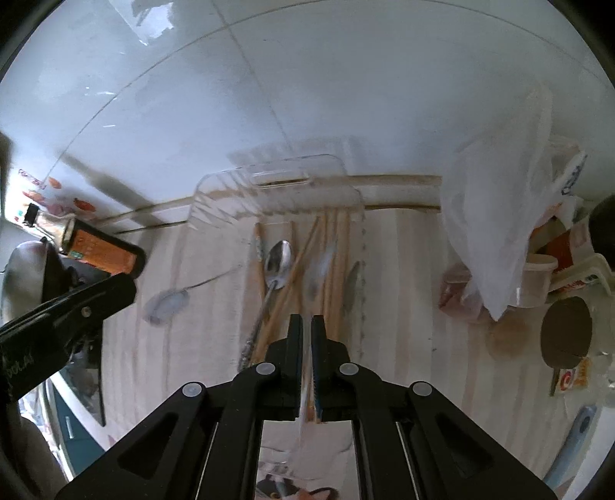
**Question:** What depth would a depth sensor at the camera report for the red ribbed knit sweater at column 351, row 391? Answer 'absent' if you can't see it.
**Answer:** absent

**Question:** When you look at this picture and think about how far things are from the camera, which would you say is nearer, the spot at pixel column 312, row 170 or the metal spoon at column 279, row 265? Answer 'absent' if you can't see it.
**Answer:** the spot at pixel column 312, row 170

**Question:** What depth would a depth sensor at the camera report for the wooden chopsticks at column 339, row 255? Answer 'absent' if you can't see it.
**Answer:** 25.8 centimeters

